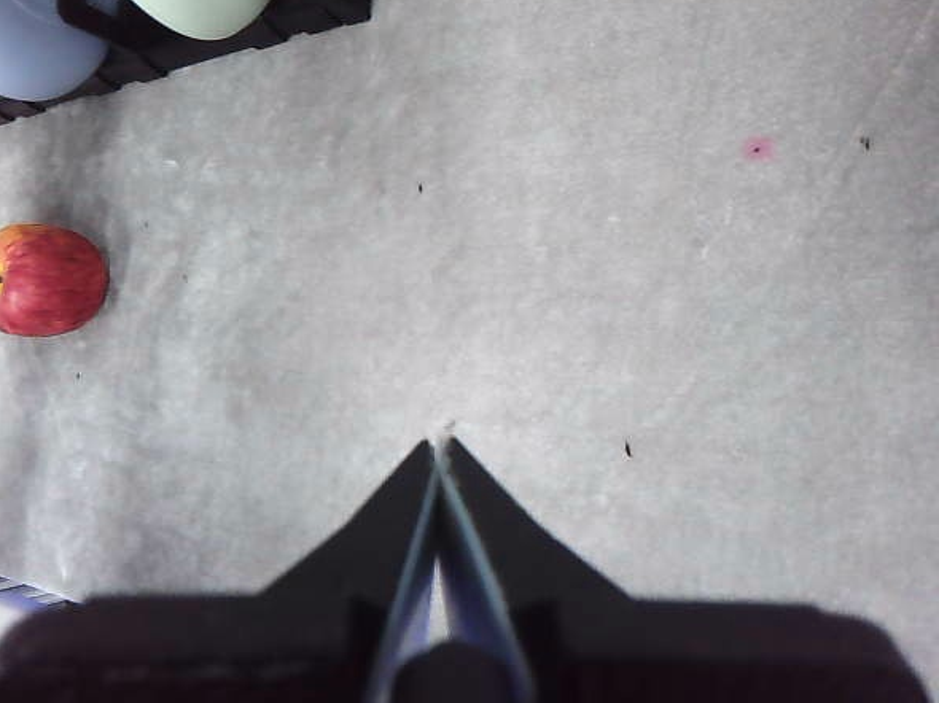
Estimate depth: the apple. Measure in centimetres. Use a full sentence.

The distance from the camera to the apple is 44.6 centimetres.

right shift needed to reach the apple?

No

